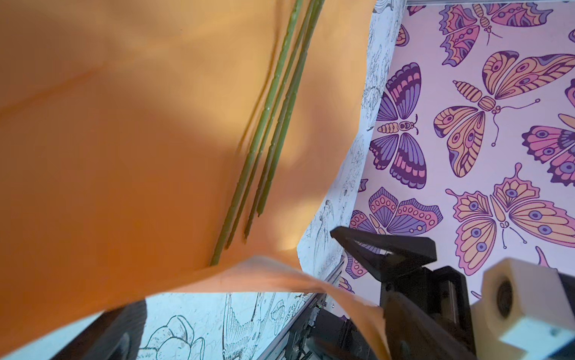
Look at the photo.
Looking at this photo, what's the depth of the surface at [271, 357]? The surface at [271, 357] sits about 0.384 m away.
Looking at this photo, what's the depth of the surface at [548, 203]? The surface at [548, 203] sits about 0.641 m away.
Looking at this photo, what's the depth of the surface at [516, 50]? The surface at [516, 50] sits about 0.657 m away.
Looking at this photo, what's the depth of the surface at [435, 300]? The surface at [435, 300] sits about 0.227 m away.
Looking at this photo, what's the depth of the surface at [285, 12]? The surface at [285, 12] sits about 0.185 m away.
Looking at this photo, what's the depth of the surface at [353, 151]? The surface at [353, 151] sits about 0.558 m away.
